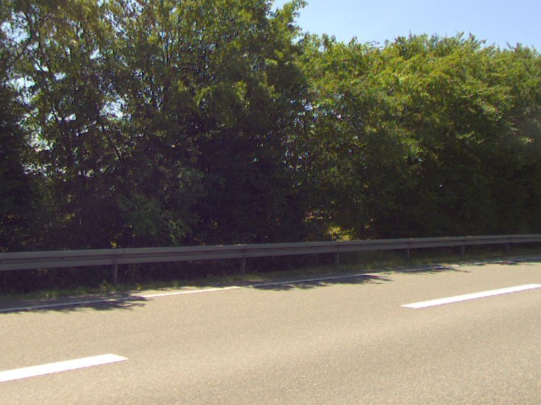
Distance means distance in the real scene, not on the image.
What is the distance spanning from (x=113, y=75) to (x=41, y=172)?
305cm

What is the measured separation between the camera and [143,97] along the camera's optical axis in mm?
18068

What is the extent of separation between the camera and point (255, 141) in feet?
67.2

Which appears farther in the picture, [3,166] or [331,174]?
[331,174]

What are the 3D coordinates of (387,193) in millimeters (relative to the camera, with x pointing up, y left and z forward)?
(305, -3971, 24863)

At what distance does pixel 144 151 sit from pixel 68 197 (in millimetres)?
3380

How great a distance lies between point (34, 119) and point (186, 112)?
13.3 feet

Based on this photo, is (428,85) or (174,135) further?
(428,85)

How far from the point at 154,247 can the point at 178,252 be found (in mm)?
749

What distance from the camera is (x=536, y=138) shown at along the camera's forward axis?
1198 inches

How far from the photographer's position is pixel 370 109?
952 inches

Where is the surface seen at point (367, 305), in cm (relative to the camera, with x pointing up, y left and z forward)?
(-160, -150, 1121)

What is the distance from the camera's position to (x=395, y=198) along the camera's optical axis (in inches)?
969

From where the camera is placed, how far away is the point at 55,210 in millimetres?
15183

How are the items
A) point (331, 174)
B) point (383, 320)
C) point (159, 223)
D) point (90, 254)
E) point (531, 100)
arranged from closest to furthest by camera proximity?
1. point (383, 320)
2. point (90, 254)
3. point (159, 223)
4. point (331, 174)
5. point (531, 100)

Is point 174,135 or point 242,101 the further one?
point 174,135

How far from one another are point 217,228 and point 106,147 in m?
4.39

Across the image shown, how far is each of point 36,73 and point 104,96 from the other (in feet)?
6.81

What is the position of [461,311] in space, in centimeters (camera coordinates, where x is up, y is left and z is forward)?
(-161, -285, 1094)

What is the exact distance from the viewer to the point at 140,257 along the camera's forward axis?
13.6 m

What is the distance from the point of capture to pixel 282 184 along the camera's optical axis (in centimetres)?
2023

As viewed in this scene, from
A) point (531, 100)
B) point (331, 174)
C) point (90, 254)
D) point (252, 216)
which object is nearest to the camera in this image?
point (90, 254)

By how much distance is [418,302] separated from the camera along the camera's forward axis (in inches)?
480
